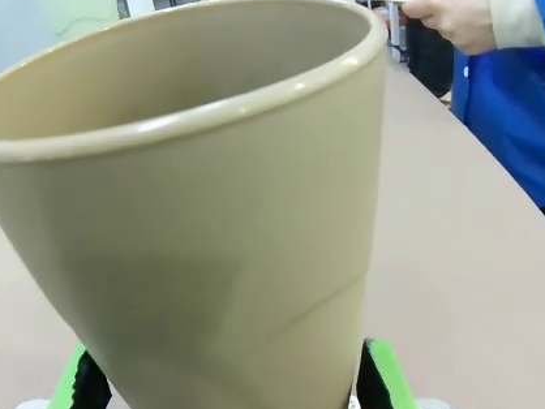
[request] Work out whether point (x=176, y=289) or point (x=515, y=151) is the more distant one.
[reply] point (x=515, y=151)
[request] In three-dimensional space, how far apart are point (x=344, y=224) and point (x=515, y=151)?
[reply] 50.9 cm
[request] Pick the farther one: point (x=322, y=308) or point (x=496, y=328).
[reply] point (x=496, y=328)
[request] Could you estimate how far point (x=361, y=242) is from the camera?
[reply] 8.4 cm
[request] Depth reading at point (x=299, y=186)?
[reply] 6.4 cm
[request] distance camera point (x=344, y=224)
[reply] 7.6 cm
